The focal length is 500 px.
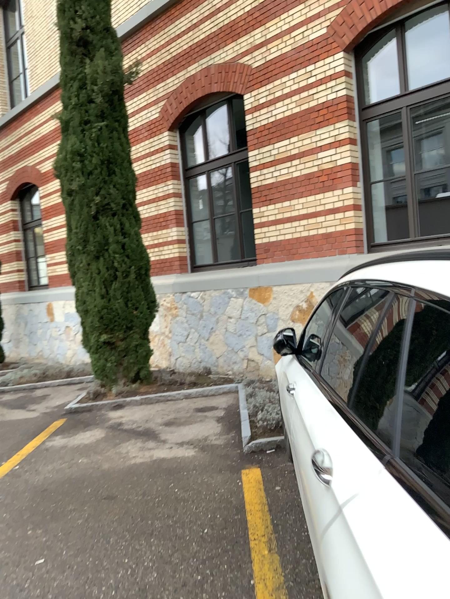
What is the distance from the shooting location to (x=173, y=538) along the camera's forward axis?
2943 millimetres

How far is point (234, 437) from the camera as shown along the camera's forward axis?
4.77 m

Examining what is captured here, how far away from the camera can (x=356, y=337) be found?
169 cm

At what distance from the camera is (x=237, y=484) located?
363cm

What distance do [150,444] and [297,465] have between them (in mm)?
3136

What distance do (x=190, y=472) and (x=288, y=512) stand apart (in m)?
1.06

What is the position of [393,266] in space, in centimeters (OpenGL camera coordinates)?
(54, 8, -159)

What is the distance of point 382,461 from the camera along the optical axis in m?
1.11

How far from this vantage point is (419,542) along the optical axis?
793 millimetres

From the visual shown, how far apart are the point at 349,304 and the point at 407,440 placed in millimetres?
884

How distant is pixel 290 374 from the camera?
2.51 meters

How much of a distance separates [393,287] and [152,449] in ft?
12.3

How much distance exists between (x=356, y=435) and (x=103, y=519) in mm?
2550

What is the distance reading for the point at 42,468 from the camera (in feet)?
14.6

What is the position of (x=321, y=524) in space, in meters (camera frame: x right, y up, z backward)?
(0.28, -0.67, -1.44)

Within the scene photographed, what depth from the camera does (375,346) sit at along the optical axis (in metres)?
1.38

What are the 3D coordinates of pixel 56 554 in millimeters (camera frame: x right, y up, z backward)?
(-976, -1525, -2910)
